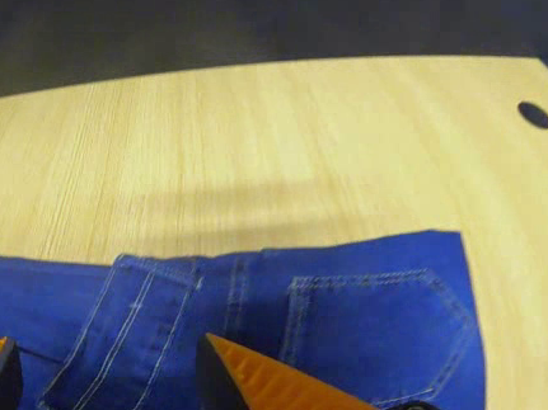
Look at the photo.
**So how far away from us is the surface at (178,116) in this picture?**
37.7 cm

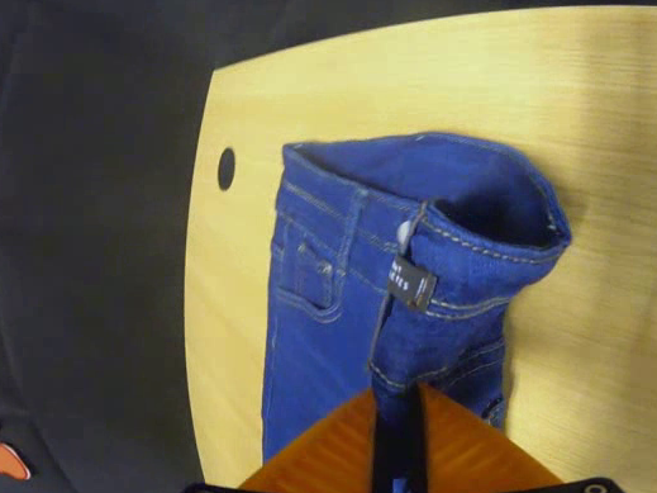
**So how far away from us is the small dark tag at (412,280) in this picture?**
14.2 cm

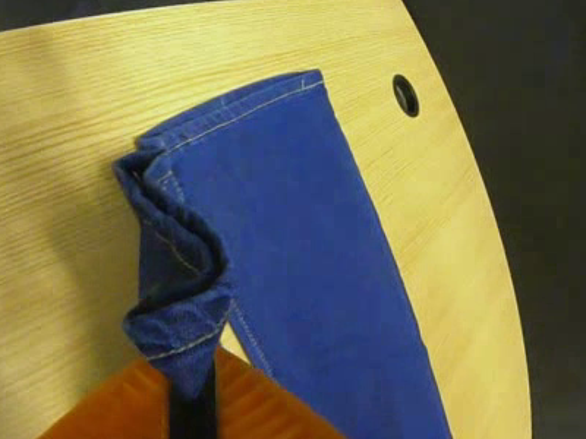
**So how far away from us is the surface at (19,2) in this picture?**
73.4 cm

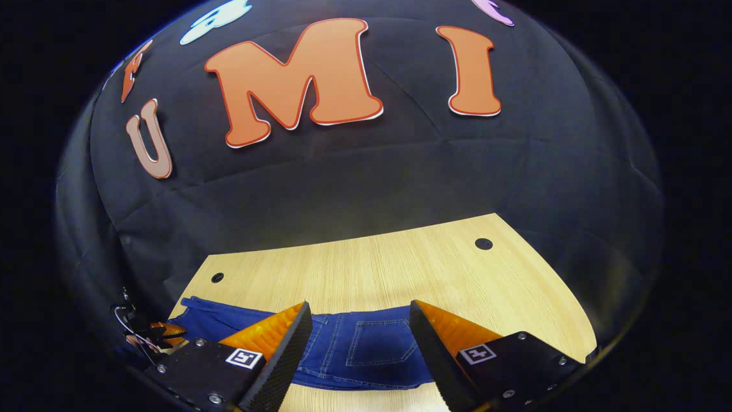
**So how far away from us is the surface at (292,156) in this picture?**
41.9 cm

